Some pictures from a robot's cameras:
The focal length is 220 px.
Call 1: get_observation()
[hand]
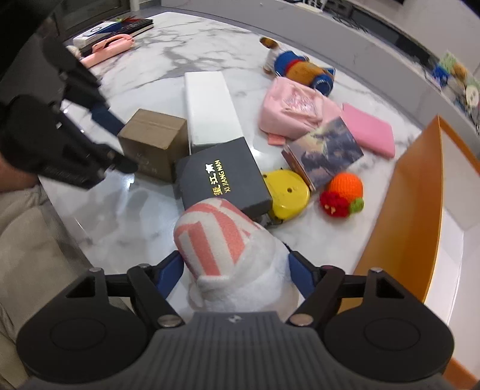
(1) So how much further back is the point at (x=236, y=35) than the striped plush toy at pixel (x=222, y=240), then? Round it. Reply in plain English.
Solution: Roughly 33 cm.
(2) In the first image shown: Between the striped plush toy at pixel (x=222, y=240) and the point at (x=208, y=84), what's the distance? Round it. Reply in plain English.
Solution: approx 25 cm
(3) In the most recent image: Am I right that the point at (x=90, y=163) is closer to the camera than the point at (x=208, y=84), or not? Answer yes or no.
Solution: yes
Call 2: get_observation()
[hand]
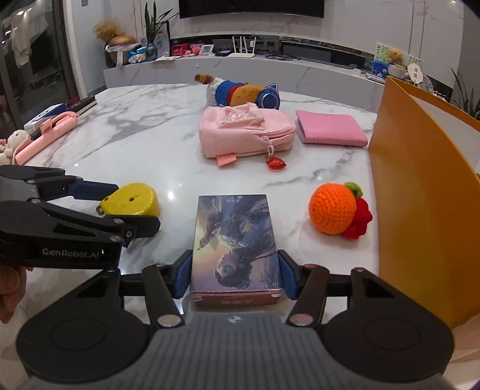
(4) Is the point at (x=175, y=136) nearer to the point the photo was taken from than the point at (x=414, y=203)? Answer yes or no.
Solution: no
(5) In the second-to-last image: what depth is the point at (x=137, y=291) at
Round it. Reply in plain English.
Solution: About 7 cm from the camera.
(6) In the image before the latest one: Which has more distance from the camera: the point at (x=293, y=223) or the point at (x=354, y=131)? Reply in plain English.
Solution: I'd go with the point at (x=354, y=131).
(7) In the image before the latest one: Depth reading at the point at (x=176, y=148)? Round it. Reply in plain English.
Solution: Approximately 21 cm.
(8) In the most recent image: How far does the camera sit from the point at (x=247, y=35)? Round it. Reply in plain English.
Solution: I'd estimate 149 cm.
